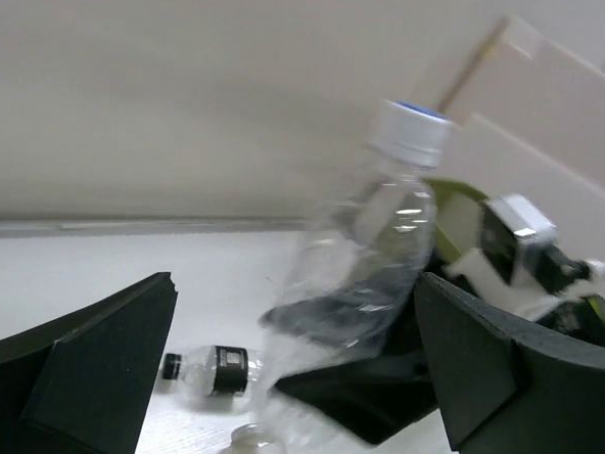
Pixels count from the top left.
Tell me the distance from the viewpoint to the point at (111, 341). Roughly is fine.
approximately 4in
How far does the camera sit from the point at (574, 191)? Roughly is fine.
approximately 28in
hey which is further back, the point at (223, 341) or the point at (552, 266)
the point at (223, 341)
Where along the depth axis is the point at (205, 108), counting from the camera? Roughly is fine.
approximately 24in
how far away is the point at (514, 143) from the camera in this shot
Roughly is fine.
approximately 31in
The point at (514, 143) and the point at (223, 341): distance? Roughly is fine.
approximately 26in
